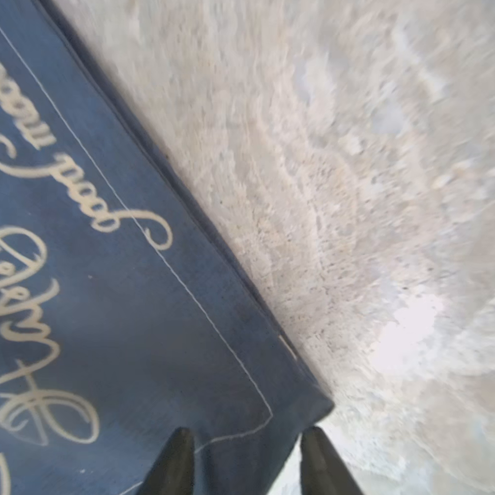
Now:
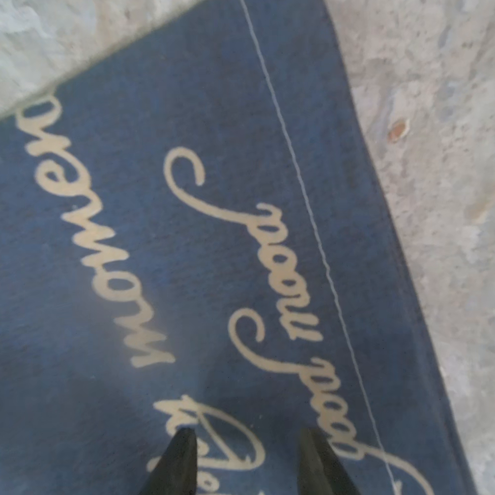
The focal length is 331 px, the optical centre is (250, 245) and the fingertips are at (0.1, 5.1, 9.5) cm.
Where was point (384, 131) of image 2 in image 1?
out of view
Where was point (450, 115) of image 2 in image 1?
out of view
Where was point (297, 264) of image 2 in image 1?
[20, 90]
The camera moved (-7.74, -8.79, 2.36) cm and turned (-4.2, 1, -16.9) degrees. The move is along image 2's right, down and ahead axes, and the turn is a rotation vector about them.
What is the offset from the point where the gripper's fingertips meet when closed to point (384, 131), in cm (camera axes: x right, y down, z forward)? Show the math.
Match in image 1: out of view, so can't triangulate
Depth ≈ 8.8 cm
Right of the camera = (x - centre x) * depth / focal length = (384 - 250) * 8.8 / 331 = 3.6 cm
Down from the camera = (y - centre y) * depth / focal length = (131 - 245) * 8.8 / 331 = -3.0 cm
From the fingertips = (right, down, depth) - fingertips = (3.6, -3.0, 8.8) - (0.1, 5.1, 9.5) = (3.5, -8.1, -0.7) cm
Is that point where the fingertips would close? no
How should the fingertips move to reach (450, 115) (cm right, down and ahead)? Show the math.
Match in image 1: out of view, so can't triangulate
Depth ≈ 8.5 cm
Right of the camera ≈ 5.1 cm
Down from the camera ≈ -3.1 cm
From the fingertips = (right, down, depth) - fingertips = (5.1, -3.1, 8.5) - (0.1, 5.1, 9.5) = (5.0, -8.2, -1.0) cm
Is that point where the fingertips would close? no
